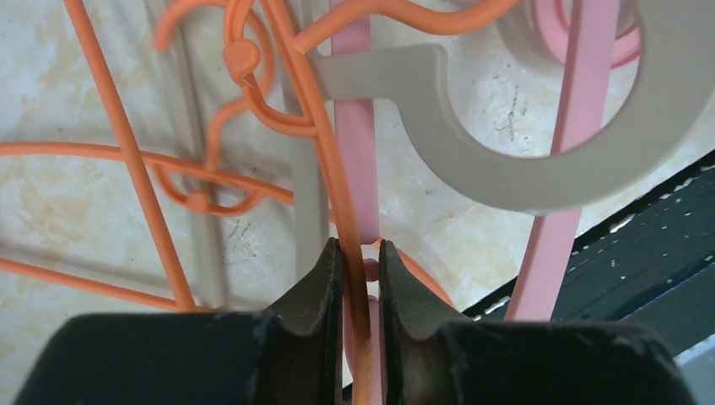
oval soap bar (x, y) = No oval soap bar in this image.
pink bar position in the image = [354, 152]
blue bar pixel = Not in the image.
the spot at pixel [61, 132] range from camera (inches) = 8.2
